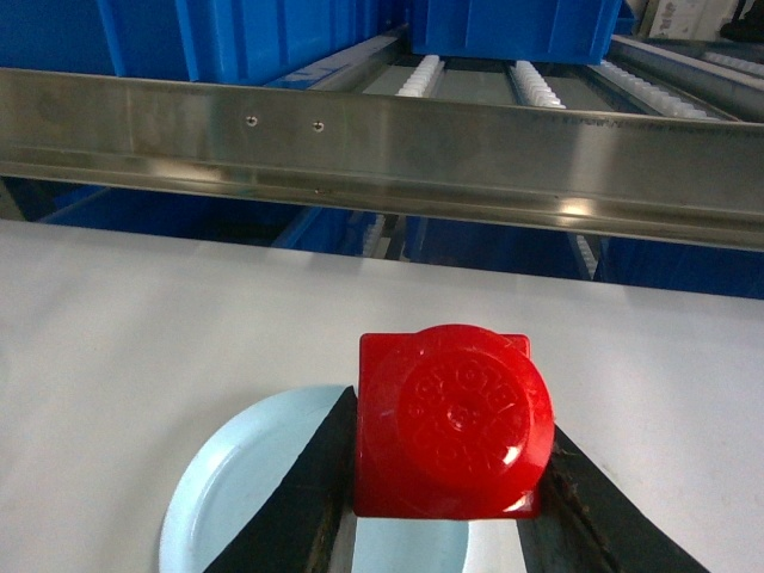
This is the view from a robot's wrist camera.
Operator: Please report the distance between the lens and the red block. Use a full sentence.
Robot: The camera is separated from the red block by 2.7 inches.
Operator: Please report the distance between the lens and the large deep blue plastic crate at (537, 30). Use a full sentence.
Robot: The camera is separated from the large deep blue plastic crate at (537, 30) by 30.3 inches.
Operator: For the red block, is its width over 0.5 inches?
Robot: Yes.
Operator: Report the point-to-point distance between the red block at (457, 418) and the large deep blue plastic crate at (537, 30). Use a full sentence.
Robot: The large deep blue plastic crate at (537, 30) lies at a distance from the red block at (457, 418) of about 34.1 inches.
